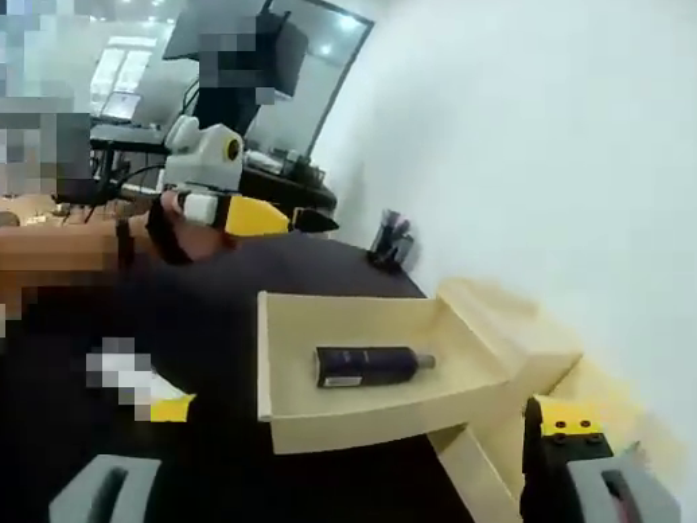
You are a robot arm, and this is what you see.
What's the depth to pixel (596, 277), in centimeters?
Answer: In this image, the depth of pixel (596, 277) is roughly 28.4 cm.
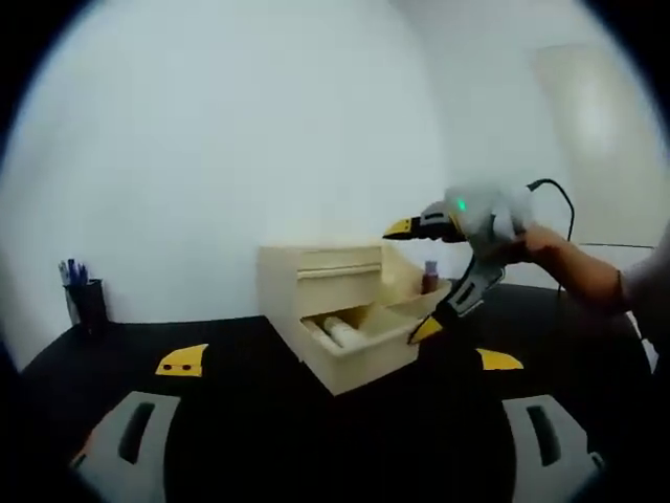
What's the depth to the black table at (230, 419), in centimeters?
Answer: In this image, the depth of the black table at (230, 419) is roughly 13.8 cm.
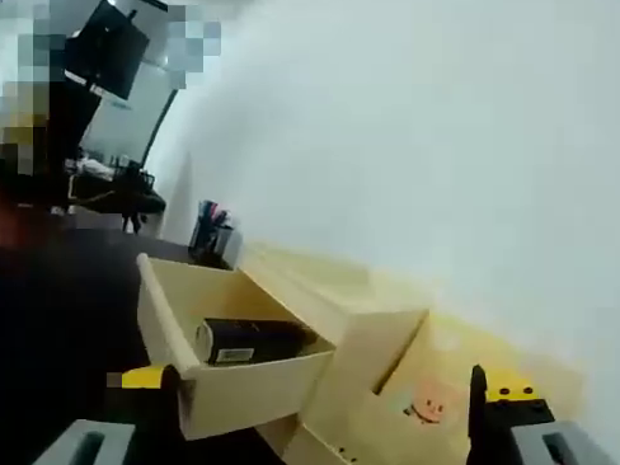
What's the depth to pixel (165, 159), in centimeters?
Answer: In this image, the depth of pixel (165, 159) is roughly 144.8 cm.
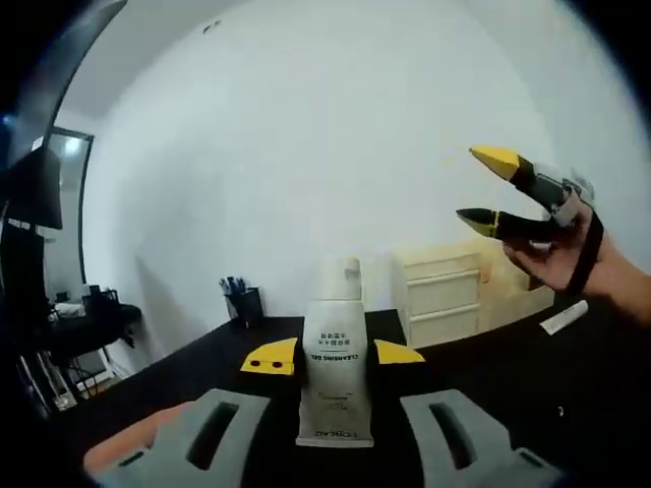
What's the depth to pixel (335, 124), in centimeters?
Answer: In this image, the depth of pixel (335, 124) is roughly 51.6 cm.
